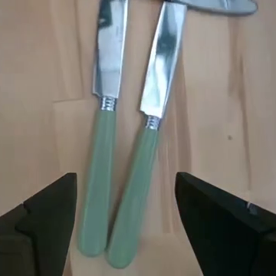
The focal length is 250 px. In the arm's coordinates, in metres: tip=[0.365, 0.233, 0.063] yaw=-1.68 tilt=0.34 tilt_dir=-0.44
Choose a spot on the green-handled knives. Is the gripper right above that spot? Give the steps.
Green-handled knives: at (134, 192)
Where the gripper would land: (110, 164)
Offset right in the image ≈ 0.015 m
Offset up in the image ≈ -0.017 m
Image right, in the arm's axes = (cos(yaw), sin(yaw)) = (cos(-1.68), sin(-1.68)) = (-0.109, -0.994)
Image up, in the arm's axes = (-sin(yaw), cos(yaw)) = (0.994, -0.109)
Move = offset right * image right + offset up * image up = 0.015 * (-0.109, -0.994) + (-0.017) * (0.994, -0.109) = (-0.019, -0.013) m
Goal = tip + move = (0.365, 0.233) + (-0.019, -0.013) = (0.346, 0.220) m
Length of the move = sqrt((-0.019)^2 + (-0.013)^2) = 0.023 m
Lined up (within 0.02 m)? 0.023 >= 0.02, so no
